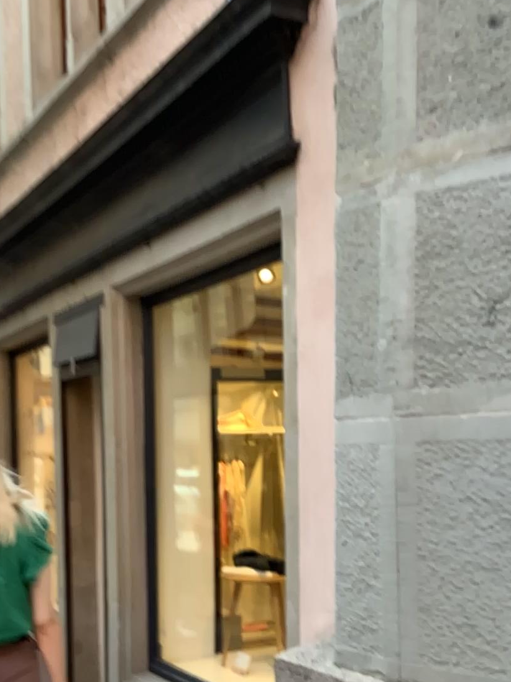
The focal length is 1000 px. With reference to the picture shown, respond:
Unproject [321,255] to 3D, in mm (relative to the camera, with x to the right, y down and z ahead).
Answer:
(215, -275, 3292)

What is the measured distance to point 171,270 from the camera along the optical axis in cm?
477

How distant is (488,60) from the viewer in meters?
2.78

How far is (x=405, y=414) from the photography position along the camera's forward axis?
283 cm

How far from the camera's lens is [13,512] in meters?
2.91

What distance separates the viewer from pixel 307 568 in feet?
11.0

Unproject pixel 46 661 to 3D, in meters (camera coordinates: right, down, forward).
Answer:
(-0.62, 0.95, 2.93)

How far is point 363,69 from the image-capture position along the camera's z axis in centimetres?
315

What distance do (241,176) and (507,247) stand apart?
1645 mm

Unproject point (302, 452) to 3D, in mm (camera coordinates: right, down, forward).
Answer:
(159, 378, 3387)

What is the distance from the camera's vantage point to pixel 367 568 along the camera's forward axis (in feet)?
9.72

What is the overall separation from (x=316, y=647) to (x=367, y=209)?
144cm

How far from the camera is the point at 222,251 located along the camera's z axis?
4.37 metres

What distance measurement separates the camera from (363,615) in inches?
118
